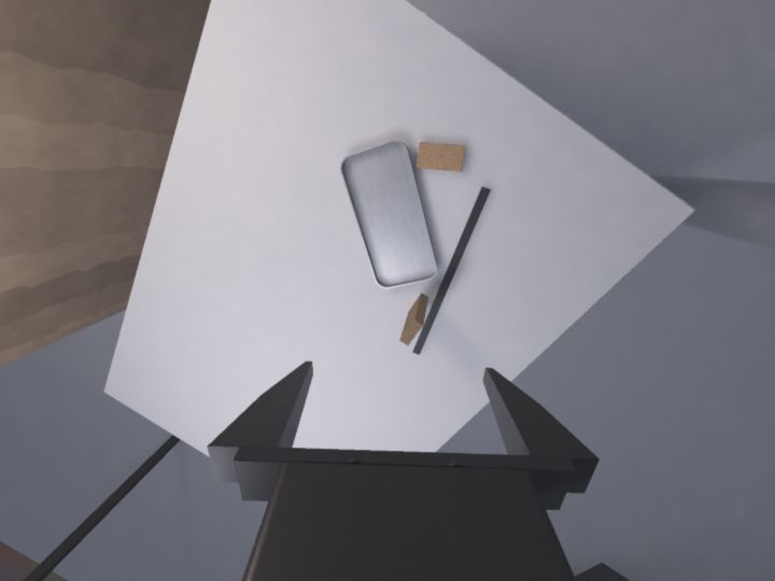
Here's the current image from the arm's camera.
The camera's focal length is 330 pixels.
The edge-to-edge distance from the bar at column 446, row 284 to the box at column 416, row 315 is 0.9 cm.
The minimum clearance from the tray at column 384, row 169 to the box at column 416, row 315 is 2.1 cm.
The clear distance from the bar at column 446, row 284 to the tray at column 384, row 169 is 1.3 cm.
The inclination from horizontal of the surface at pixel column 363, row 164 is 0°.
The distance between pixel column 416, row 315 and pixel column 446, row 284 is 8.5 cm.
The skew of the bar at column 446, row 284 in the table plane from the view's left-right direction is 72°.
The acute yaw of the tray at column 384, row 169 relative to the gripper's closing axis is 71°.
